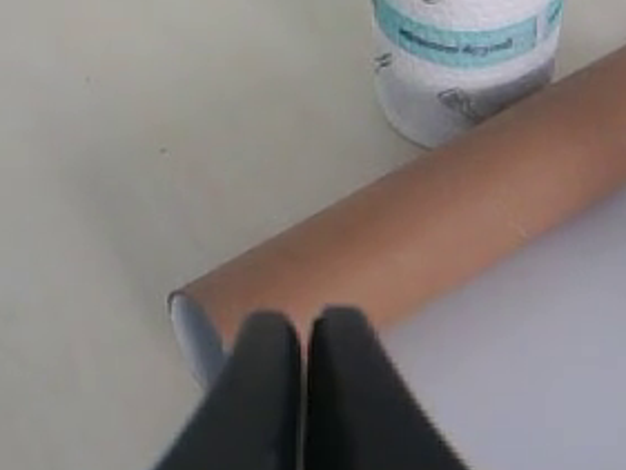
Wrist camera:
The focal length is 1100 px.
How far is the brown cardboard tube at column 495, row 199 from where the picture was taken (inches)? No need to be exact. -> The depth is 17 inches.
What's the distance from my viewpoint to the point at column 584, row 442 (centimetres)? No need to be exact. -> About 41 centimetres from the camera.
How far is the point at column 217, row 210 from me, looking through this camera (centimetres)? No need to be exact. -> The camera is 48 centimetres from the point at column 217, row 210.
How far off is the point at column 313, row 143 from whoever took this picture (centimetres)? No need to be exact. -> That's 50 centimetres.
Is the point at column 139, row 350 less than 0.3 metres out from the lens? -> No
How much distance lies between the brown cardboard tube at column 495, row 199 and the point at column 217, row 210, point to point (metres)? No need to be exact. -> My estimate is 0.13 metres.
